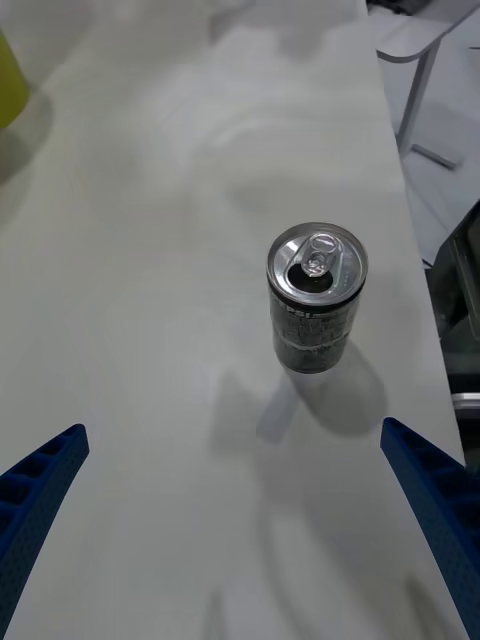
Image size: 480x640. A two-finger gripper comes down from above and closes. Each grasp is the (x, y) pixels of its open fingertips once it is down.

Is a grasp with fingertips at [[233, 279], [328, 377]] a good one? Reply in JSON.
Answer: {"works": false, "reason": "slips"}

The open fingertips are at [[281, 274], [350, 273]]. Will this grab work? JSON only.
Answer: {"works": false, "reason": "too_narrow"}

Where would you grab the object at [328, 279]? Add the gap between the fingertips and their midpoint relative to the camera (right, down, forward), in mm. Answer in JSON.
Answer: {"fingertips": [[251, 285], [380, 296]], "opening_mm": 74, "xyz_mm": [44, -18, 229]}

